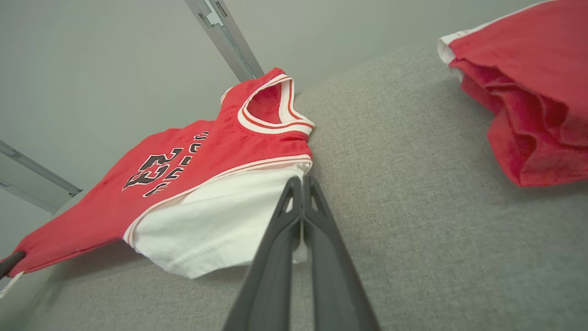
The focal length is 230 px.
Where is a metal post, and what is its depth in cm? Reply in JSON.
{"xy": [225, 36], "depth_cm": 53.2}
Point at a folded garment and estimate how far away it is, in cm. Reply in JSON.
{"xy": [533, 101], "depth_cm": 11.1}
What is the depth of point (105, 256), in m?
0.27
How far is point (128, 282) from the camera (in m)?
0.22
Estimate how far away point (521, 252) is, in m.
0.11
